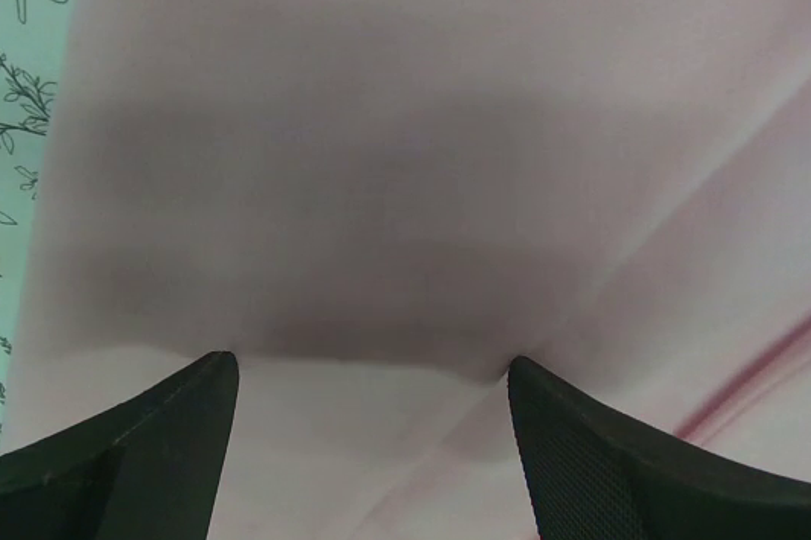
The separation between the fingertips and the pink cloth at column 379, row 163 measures 52 millimeters.
